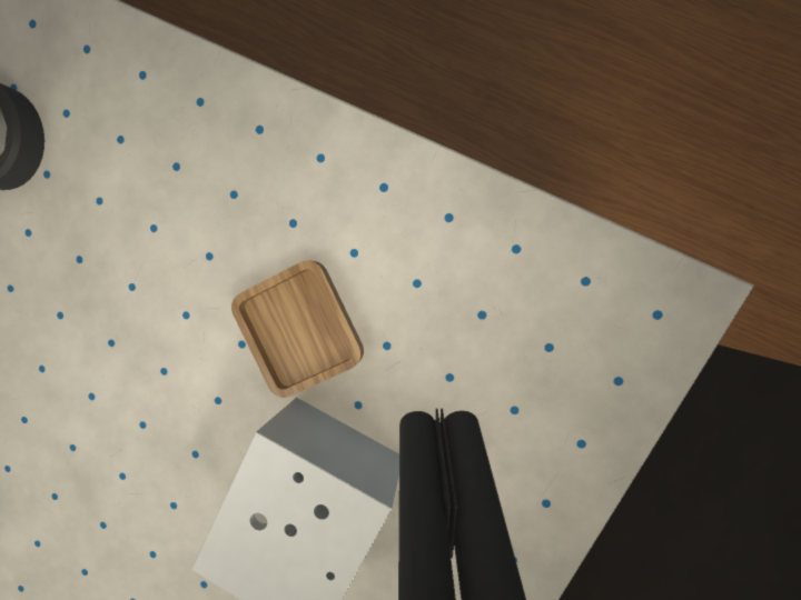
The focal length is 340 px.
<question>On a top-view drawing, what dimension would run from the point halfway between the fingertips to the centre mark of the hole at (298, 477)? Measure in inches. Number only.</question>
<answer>5.0</answer>
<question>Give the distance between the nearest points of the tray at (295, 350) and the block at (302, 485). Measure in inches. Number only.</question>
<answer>0.2</answer>
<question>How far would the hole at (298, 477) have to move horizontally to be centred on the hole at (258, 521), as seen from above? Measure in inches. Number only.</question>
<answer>1.7</answer>
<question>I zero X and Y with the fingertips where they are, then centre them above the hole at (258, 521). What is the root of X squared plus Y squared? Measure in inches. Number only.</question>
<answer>6.7</answer>
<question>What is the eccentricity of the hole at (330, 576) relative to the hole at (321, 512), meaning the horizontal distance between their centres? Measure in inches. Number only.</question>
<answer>1.8</answer>
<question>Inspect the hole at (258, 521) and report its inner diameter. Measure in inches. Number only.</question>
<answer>0.5</answer>
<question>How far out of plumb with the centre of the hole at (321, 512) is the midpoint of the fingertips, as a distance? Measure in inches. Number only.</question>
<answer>5.2</answer>
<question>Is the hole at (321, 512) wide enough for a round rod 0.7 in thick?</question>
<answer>No.</answer>
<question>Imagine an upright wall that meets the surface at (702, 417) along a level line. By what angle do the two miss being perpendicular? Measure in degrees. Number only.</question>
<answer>90</answer>
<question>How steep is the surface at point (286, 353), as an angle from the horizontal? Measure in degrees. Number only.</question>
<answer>0</answer>
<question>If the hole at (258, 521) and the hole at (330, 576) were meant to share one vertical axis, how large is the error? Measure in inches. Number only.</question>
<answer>2.4</answer>
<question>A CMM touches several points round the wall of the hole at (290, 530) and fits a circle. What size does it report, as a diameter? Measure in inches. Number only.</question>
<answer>0.4</answer>
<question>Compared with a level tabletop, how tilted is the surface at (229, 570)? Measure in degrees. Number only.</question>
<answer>0</answer>
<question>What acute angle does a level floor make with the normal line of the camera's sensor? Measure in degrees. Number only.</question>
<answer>82</answer>
